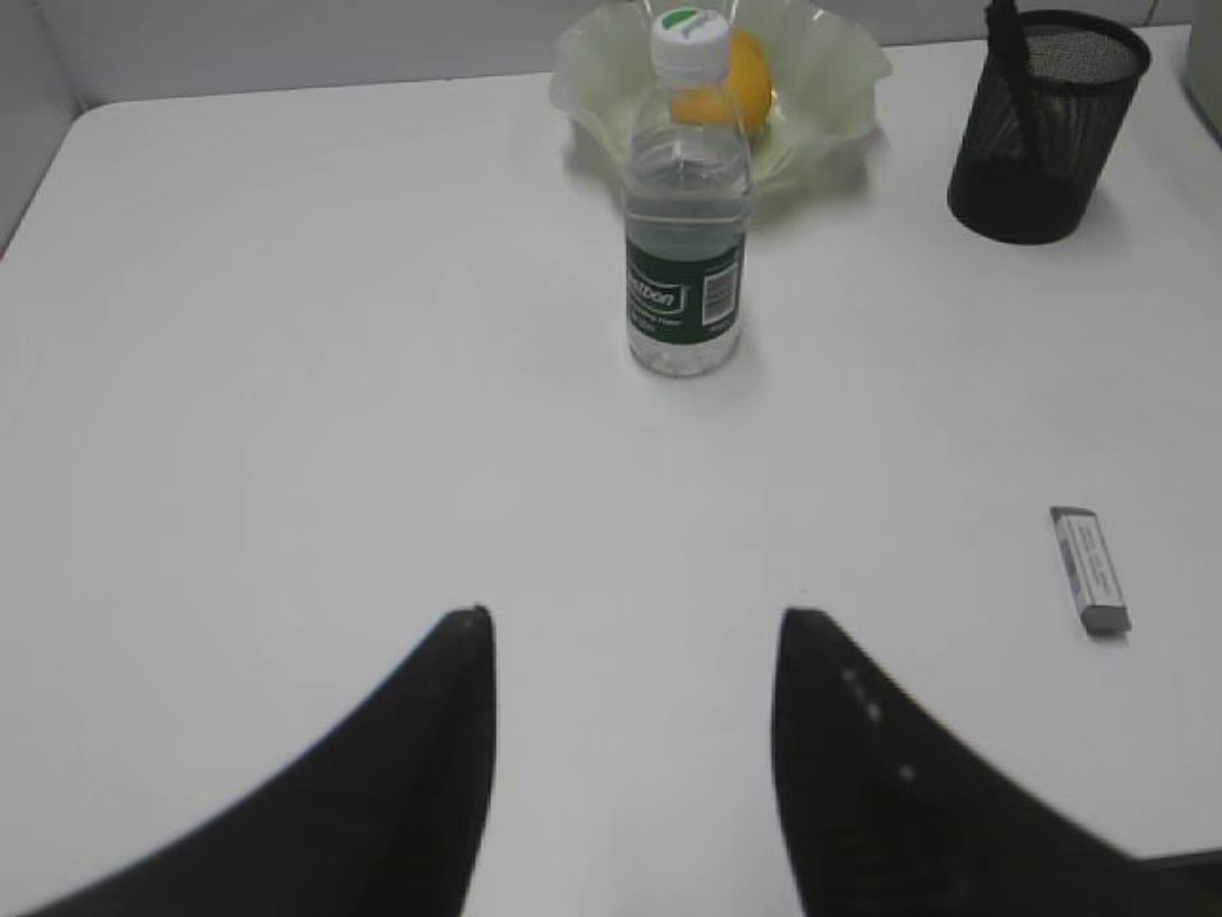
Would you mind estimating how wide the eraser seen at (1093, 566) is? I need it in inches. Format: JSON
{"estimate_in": 0.8}
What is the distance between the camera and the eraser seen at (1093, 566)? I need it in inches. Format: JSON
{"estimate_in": 15.5}
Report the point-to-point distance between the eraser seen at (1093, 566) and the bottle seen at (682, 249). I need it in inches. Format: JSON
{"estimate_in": 8.6}
